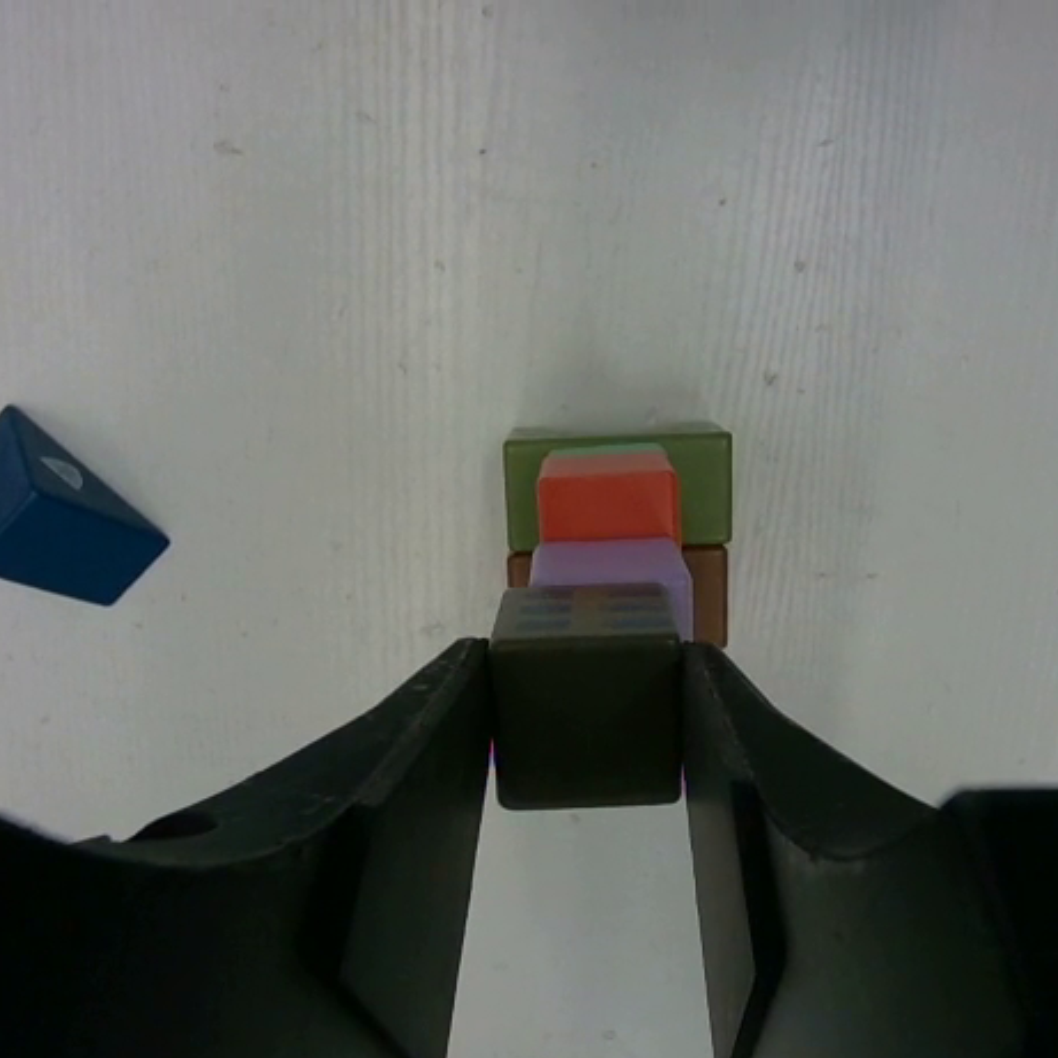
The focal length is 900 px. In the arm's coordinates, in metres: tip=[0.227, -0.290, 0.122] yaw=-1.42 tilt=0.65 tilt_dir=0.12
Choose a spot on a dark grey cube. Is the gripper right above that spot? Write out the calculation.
Dark grey cube: pixel (586, 724)
Spot straight below the gripper: (577, 705)
Gap right in the image ≈ 0.002 m
Gap up in the image ≈ -0.001 m
Image right, in the arm's axes = (cos(yaw), sin(yaw)) = (cos(-1.42), sin(-1.42)) = (0.150, -0.989)
Image up, in the arm's axes = (-sin(yaw), cos(yaw)) = (0.989, 0.150)
Move = gap right · image right + gap up · image up = 0.002 · (0.150, -0.989) + (-0.001) · (0.989, 0.150) = (-0.001, -0.002) m
Target = tip + move = (0.227, -0.290) + (-0.001, -0.002) = (0.226, -0.292) m
Length of the move = √((-0.001)² + (-0.002)²) = 0.002 m
Lined up (within 0.02 m)? 0.002 < 0.02, so yes
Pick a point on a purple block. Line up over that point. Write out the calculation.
Purple block: pixel (609, 565)
Spot straight below the gripper: (577, 705)
Gap right in the image ≈ 0.006 m
Gap up in the image ≈ 0.017 m
Image right, in the arm's axes = (cos(yaw), sin(yaw)) = (cos(-1.42), sin(-1.42)) = (0.150, -0.989)
Image up, in the arm's axes = (-sin(yaw), cos(yaw)) = (0.989, 0.150)
Move = gap right · image right + gap up · image up = 0.006 · (0.150, -0.989) + 0.017 · (0.989, 0.150) = (0.018, -0.003) m
Target = tip + move = (0.227, -0.290) + (0.018, -0.003) = (0.245, -0.293) m
Length of the move = √(0.018² + (-0.003)²) = 0.018 m
Already lined up (within 0.02 m)? 0.018 < 0.02, so yes
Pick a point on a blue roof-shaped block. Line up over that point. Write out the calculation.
Blue roof-shaped block: pixel (53, 508)
Spot straight below the gripper: (577, 705)
Gap right in the image ≈ -0.139 m
Gap up in the image ≈ 0.020 m
Image right, in the arm's axes = (cos(yaw), sin(yaw)) = (cos(-1.42), sin(-1.42)) = (0.150, -0.989)
Image up, in the arm's axes = (-sin(yaw), cos(yaw)) = (0.989, 0.150)
Move = gap right · image right + gap up · image up = -0.139 · (0.150, -0.989) + 0.020 · (0.989, 0.150) = (-0.001, 0.140) m
Target = tip + move = (0.227, -0.290) + (-0.001, 0.140) = (0.226, -0.150) m
Length of the move = √((-0.001)² + 0.140²) = 0.140 m
Already lined up (within 0.02 m)? 0.140 ≥ 0.02, so no
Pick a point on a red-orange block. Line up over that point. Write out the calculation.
Red-orange block: pixel (609, 494)
Spot straight below the gripper: (577, 705)
Gap right in the image ≈ 0.006 m
Gap up in the image ≈ 0.028 m
Image right, in the arm's axes = (cos(yaw), sin(yaw)) = (cos(-1.42), sin(-1.42)) = (0.150, -0.989)
Image up, in the arm's axes = (-sin(yaw), cos(yaw)) = (0.989, 0.150)
Move = gap right · image right + gap up · image up = 0.006 · (0.150, -0.989) + 0.028 · (0.989, 0.150) = (0.029, -0.002) m
Target = tip + move = (0.227, -0.290) + (0.029, -0.002) = (0.256, -0.292) m
Length of the move = √(0.029² + (-0.002)²) = 0.029 m
Already lined up (within 0.02 m)? 0.029 ≥ 0.02, so no
